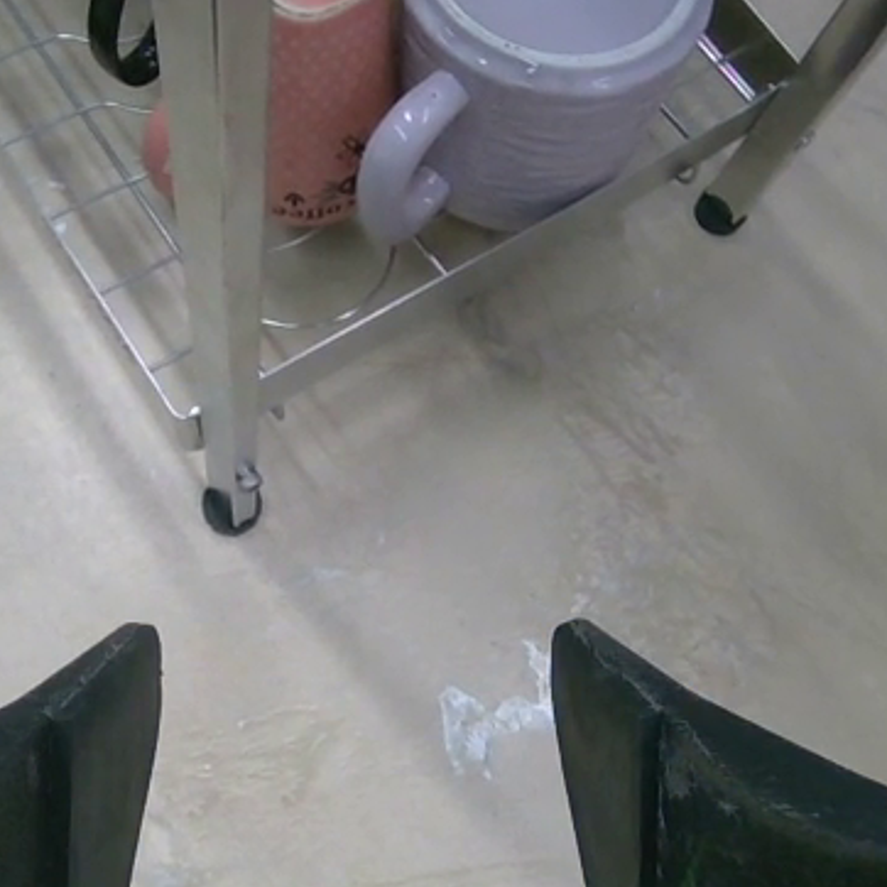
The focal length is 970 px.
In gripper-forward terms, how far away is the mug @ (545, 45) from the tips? 22.0 cm
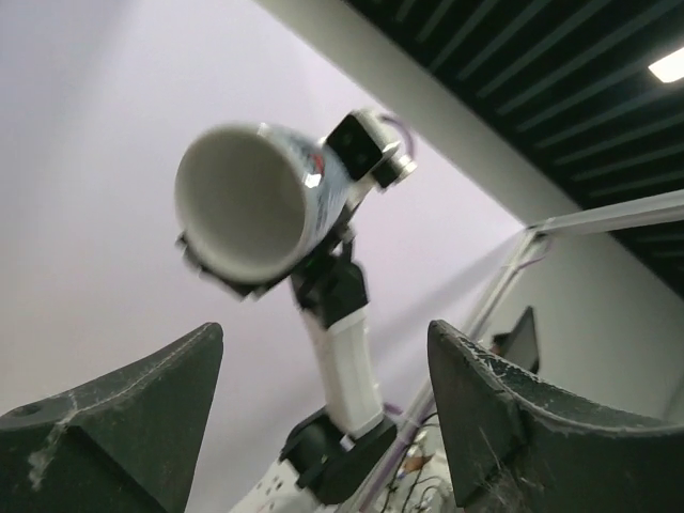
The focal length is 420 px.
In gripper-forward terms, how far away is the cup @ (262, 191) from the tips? 8.3 cm
